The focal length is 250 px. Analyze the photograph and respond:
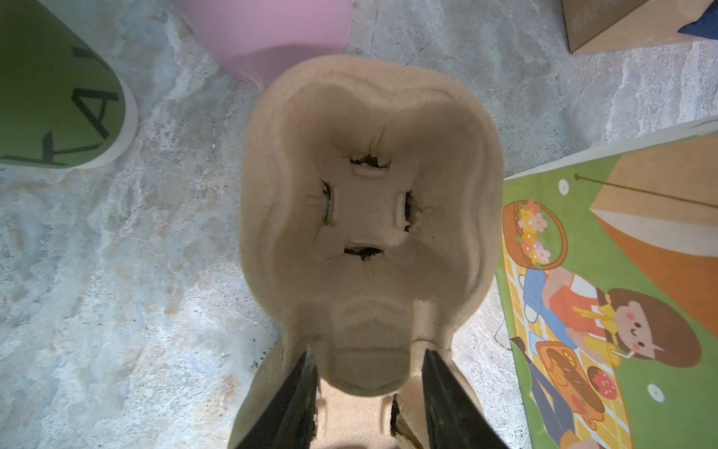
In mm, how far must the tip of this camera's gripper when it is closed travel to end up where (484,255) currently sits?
63

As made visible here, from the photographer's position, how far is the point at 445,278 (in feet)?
0.366

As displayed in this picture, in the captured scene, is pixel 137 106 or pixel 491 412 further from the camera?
pixel 491 412

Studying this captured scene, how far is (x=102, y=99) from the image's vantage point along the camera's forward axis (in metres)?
0.126

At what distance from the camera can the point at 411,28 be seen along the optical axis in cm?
18.4

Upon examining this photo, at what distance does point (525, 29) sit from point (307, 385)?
26.6cm

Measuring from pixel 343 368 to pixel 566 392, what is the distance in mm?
147

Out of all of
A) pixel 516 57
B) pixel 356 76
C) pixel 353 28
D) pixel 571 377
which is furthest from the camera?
pixel 516 57

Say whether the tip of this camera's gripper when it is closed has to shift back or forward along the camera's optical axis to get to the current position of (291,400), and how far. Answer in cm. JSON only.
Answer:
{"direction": "back", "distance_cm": 2.6}

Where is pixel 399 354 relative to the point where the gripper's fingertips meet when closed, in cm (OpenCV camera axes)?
(1.3, -0.2, 0.3)

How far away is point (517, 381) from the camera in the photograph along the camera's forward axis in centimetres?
19.3

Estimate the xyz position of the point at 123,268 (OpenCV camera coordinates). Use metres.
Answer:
(-0.148, 0.027, 0.152)

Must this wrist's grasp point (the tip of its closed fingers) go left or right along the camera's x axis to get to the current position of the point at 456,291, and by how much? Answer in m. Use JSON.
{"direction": "right", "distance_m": 0.038}

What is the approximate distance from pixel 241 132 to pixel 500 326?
0.225 metres

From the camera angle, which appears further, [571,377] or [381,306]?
[571,377]

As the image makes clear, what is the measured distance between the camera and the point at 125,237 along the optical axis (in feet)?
0.500

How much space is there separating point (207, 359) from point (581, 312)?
0.712 feet

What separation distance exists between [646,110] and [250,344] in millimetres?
360

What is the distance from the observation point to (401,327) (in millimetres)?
98

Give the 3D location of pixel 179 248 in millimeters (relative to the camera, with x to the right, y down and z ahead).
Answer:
(-118, 16, 157)

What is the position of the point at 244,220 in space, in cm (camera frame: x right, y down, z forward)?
(-4.6, 0.0, 9.2)

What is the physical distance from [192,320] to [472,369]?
194 mm

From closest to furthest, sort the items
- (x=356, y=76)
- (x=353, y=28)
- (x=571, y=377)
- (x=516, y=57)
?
(x=356, y=76)
(x=571, y=377)
(x=353, y=28)
(x=516, y=57)

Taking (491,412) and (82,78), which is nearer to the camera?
(82,78)

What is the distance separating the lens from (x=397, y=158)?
13.7 cm

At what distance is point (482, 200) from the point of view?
0.106m

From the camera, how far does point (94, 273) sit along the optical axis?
149 mm
